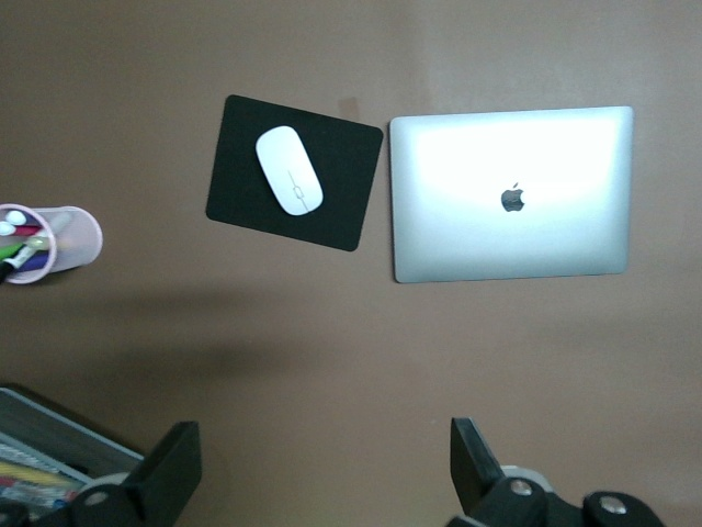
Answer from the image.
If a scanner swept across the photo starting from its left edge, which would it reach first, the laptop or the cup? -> The cup.
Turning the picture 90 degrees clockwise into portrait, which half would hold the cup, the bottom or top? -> Top.
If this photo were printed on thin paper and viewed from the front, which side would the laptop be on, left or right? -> Right.
